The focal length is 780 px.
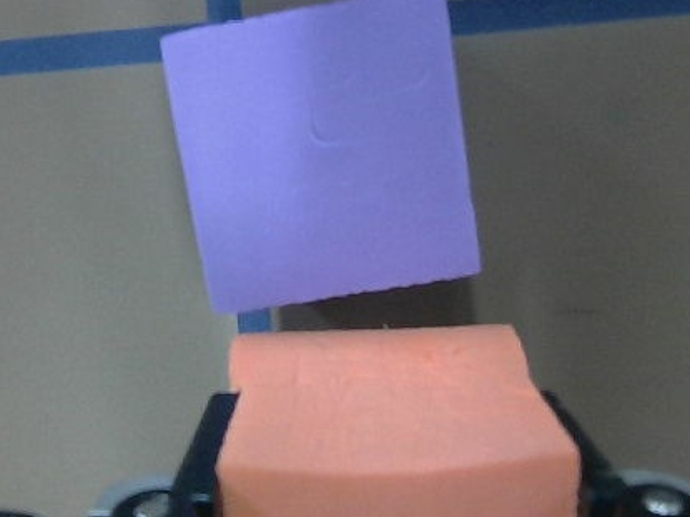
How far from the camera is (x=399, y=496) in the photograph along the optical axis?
12.7 centimetres

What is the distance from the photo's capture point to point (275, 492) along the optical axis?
0.389 ft

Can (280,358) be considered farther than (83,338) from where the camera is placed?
No

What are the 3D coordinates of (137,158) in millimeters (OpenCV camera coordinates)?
(-61, -29, 225)

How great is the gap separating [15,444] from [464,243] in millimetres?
165

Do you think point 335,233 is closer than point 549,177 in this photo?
Yes

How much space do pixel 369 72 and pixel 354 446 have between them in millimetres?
73

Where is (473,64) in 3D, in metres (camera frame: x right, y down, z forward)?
(0.035, -0.054, 0.215)

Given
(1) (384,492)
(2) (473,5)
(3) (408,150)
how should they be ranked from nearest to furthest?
(1) (384,492), (3) (408,150), (2) (473,5)

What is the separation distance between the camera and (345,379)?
0.507ft

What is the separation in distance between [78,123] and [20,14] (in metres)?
0.035

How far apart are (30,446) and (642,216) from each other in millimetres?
197

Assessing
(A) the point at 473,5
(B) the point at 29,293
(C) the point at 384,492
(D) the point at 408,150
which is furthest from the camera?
(B) the point at 29,293

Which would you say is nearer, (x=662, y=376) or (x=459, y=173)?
(x=459, y=173)

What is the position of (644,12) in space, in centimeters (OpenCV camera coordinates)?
(8.1, -6.6, 21.0)

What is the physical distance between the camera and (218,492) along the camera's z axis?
11.4cm

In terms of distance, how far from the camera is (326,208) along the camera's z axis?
0.160 meters

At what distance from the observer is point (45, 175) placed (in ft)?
0.746

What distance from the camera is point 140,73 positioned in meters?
0.220

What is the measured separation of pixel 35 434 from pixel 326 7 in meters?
0.167

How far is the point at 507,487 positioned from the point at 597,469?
0.045ft

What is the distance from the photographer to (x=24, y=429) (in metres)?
0.243

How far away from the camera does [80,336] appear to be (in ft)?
0.776
